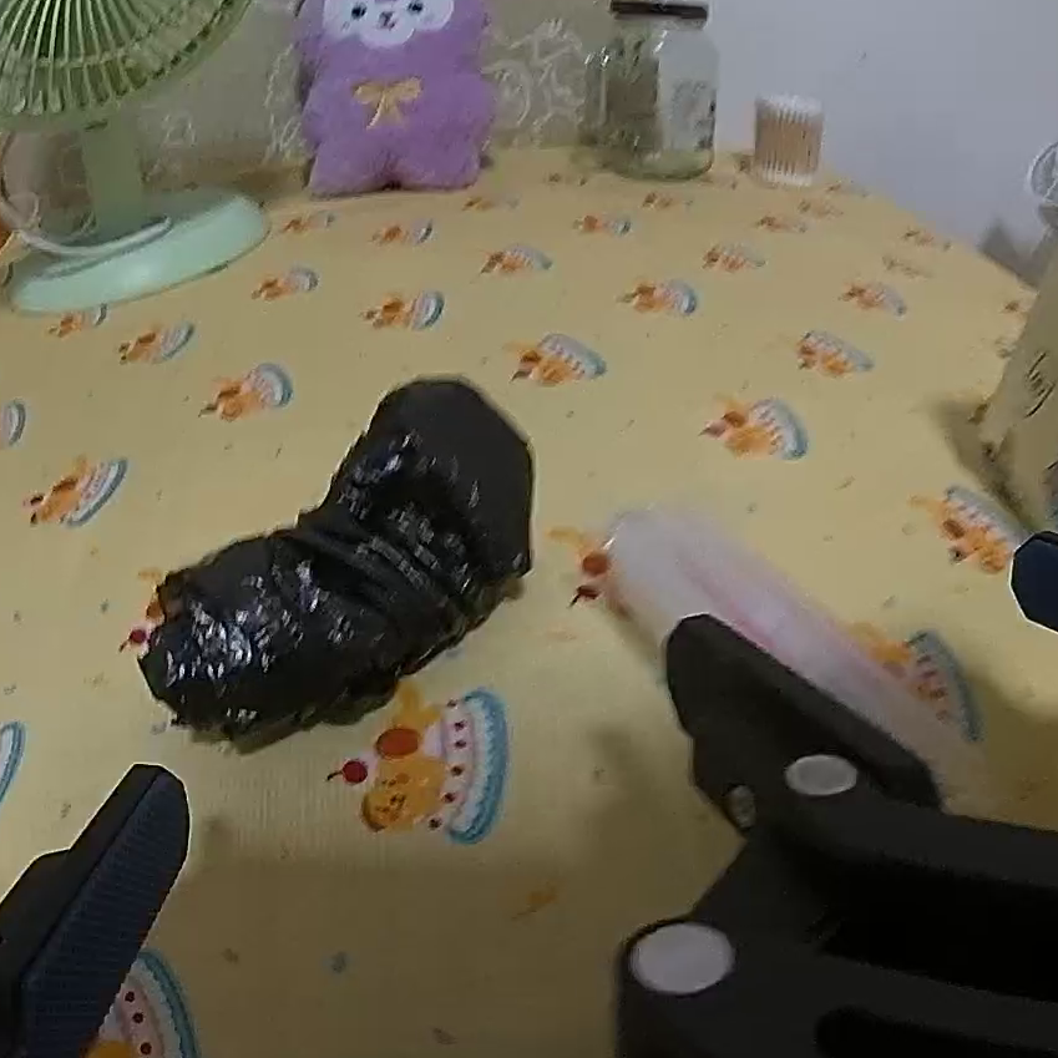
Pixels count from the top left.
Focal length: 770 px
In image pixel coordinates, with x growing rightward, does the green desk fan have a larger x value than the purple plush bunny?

no

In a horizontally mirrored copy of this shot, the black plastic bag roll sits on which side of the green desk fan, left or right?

left

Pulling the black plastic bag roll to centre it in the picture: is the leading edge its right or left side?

right

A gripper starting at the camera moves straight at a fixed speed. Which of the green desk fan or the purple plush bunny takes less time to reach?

the green desk fan

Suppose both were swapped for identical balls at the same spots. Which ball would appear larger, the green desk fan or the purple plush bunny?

the green desk fan

